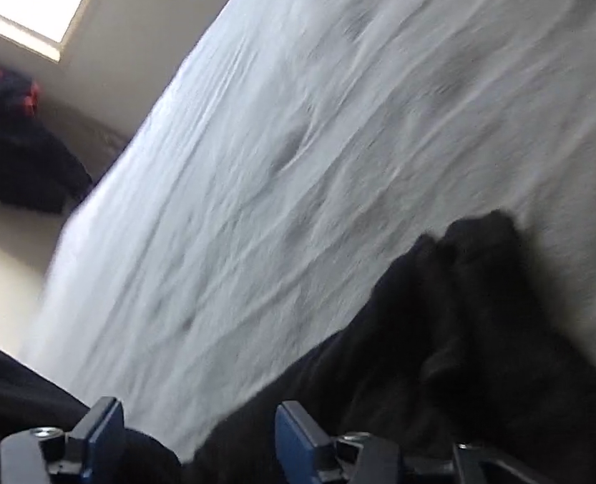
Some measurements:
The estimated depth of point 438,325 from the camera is 0.146 metres.
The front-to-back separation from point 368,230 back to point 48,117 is 2.261 metres.
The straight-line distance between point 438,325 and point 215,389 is 0.195 metres.
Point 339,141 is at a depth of 0.329 metres.
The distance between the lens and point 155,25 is 2.337 metres.
